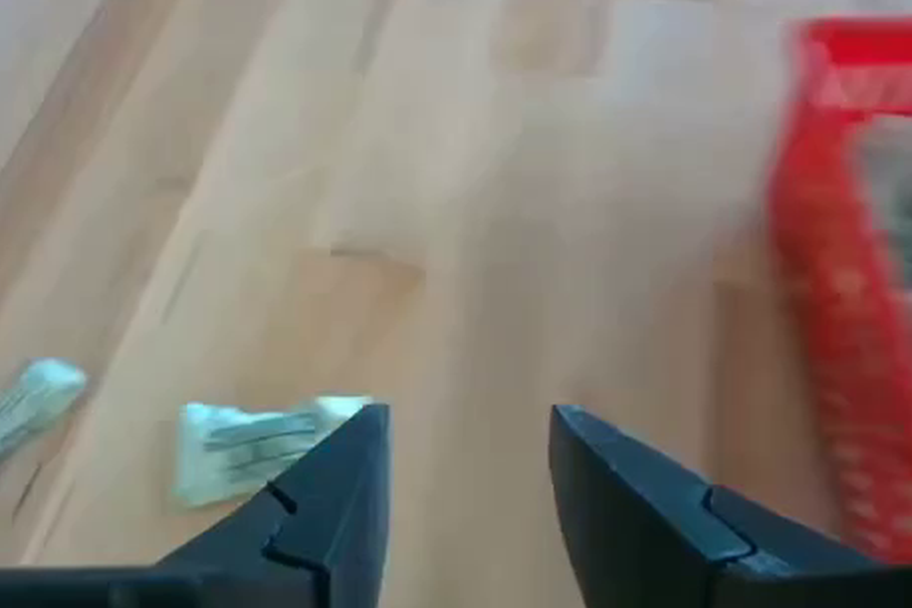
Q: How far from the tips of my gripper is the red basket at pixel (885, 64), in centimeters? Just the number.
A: 15.9
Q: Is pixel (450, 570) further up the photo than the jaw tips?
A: no
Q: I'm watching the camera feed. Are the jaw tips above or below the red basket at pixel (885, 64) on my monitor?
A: below
